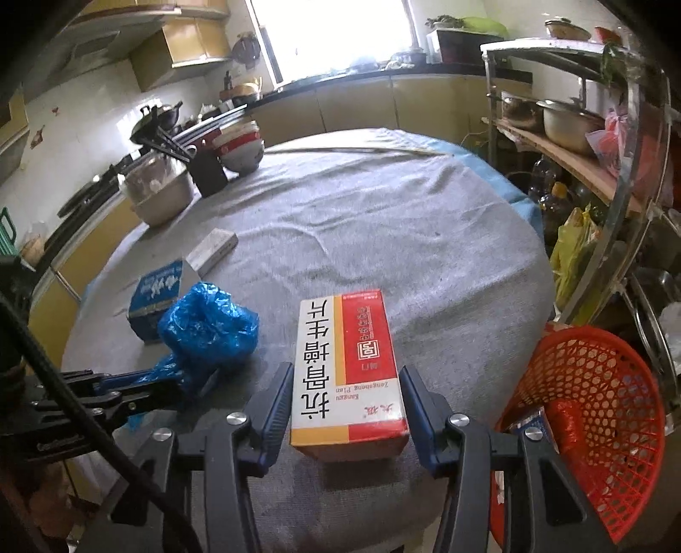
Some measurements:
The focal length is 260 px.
Prompt: Which is closer: the point at x=311, y=358, the point at x=435, y=374?
Response: point at x=311, y=358

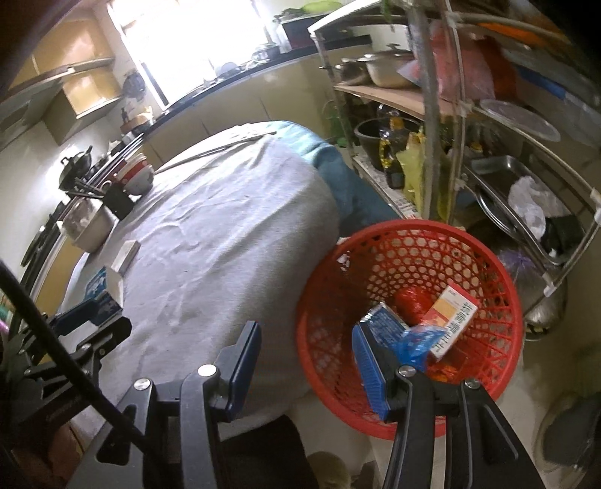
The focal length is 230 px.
Prompt: Which is closer: the point at x=224, y=390, the blue box near x=382, y=321?
Response: point at x=224, y=390

